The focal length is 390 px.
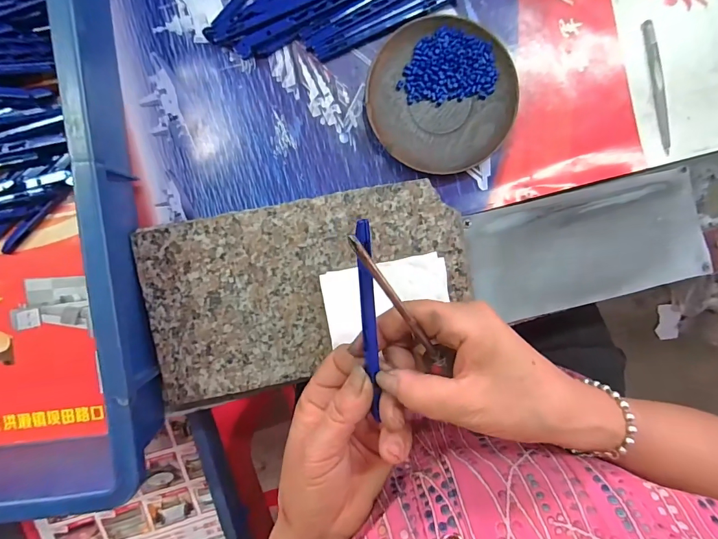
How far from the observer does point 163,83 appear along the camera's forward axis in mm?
307

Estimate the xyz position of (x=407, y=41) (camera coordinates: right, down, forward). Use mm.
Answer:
(38, -176, 294)

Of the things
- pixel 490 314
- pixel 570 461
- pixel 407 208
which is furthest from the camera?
pixel 407 208

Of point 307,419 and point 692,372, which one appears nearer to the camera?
point 307,419

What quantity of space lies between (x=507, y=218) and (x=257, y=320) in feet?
0.70

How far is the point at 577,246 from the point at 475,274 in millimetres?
86

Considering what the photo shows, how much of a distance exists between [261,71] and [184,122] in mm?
73

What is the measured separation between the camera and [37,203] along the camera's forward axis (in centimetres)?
30.1

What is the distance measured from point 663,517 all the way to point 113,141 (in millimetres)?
396

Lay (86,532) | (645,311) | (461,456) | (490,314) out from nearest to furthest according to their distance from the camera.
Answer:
(490,314), (461,456), (86,532), (645,311)

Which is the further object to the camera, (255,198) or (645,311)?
(645,311)

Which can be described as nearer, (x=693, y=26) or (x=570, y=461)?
(x=570, y=461)

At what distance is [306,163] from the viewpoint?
0.31 meters

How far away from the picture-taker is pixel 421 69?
0.972 ft

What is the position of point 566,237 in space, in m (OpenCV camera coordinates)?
(0.170, -0.027, 0.311)

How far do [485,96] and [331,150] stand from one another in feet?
0.42

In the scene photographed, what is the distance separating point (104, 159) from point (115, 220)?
0.126ft

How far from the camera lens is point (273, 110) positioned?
309 mm

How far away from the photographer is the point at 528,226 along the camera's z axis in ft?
1.01

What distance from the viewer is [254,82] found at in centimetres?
30.8

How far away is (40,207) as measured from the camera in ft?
0.99

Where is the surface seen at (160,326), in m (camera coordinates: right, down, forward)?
(-0.148, 0.042, 0.298)

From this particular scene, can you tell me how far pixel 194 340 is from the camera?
300 millimetres
